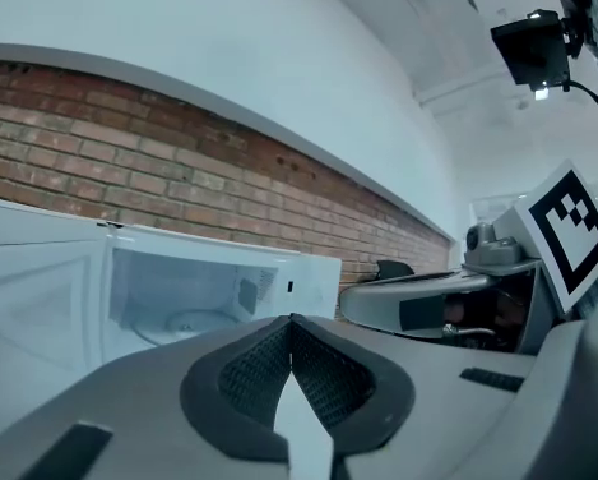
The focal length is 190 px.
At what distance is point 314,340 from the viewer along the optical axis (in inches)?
3.36

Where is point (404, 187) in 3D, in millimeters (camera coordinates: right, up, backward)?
(721, 343, -1194)

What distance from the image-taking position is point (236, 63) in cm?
46.8

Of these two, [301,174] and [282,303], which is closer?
[282,303]

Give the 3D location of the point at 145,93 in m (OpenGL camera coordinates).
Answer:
(-0.511, 0.480, -0.420)

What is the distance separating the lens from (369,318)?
0.130m

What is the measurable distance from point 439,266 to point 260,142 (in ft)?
8.607

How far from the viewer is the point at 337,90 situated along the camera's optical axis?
2.539ft

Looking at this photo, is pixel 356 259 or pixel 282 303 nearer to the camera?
pixel 282 303

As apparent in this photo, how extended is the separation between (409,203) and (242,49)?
1.315 meters

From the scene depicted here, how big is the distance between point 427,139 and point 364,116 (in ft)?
4.263

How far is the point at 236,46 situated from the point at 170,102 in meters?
0.312

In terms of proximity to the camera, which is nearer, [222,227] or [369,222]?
[222,227]

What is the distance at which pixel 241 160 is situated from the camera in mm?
655

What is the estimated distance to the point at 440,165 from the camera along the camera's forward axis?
1.908 meters

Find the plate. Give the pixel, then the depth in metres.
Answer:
[181, 326], 0.396 metres

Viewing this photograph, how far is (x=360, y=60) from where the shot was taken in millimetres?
937

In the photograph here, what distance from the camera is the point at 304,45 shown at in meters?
0.639
